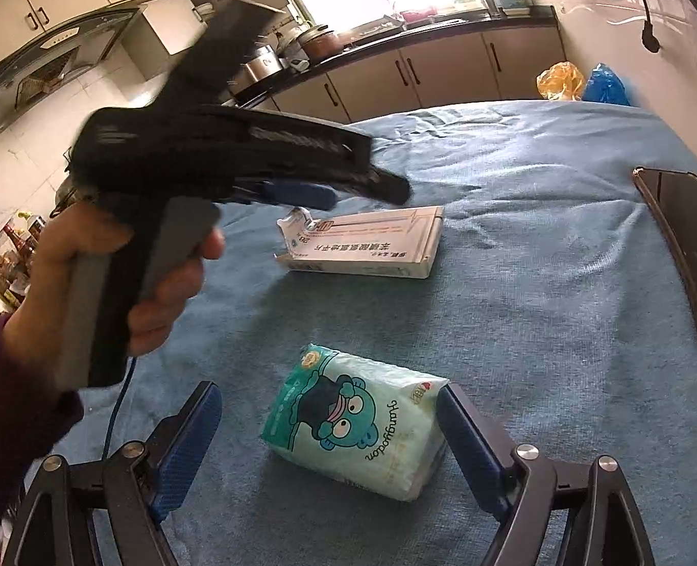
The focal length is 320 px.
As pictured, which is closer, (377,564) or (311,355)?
(377,564)

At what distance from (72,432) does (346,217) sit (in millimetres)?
360

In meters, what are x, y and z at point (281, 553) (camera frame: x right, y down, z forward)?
(-0.027, 0.119, 0.098)

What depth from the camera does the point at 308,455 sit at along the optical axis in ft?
0.382

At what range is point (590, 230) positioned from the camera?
15.1 cm

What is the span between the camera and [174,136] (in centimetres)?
9.1

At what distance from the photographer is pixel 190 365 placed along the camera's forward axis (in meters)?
0.210

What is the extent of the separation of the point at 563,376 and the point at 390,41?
56.64 inches

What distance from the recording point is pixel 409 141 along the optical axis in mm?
324

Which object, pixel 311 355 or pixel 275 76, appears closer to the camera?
pixel 311 355

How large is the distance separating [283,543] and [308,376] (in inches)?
3.23

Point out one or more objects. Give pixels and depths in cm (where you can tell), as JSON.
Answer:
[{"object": "cluttered counter", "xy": [432, 25]}, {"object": "dark phone", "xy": [691, 254]}, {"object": "pale green tissue pack", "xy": [358, 427], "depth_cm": 11.3}, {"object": "box", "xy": [368, 249], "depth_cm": 19.2}]

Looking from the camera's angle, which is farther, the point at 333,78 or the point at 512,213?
the point at 333,78

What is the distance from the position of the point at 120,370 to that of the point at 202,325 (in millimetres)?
123

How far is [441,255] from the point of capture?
0.616 feet

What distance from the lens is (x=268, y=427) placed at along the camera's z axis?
12.9 cm

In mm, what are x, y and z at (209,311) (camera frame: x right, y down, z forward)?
(-119, 23, 248)

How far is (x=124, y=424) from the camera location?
7.52 inches
